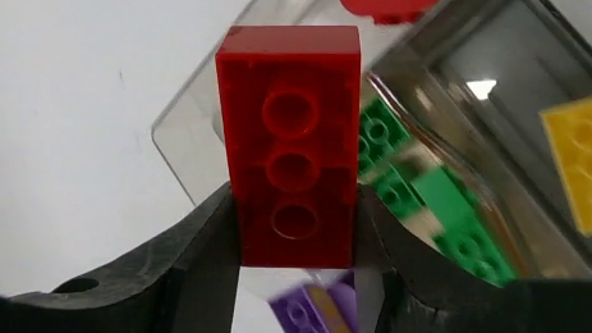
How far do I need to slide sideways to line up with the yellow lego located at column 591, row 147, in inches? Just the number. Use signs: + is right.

+5

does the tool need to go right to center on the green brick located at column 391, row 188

Yes

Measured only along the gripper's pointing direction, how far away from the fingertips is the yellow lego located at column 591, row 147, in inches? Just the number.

3

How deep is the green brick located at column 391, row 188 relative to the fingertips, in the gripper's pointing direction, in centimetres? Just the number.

8

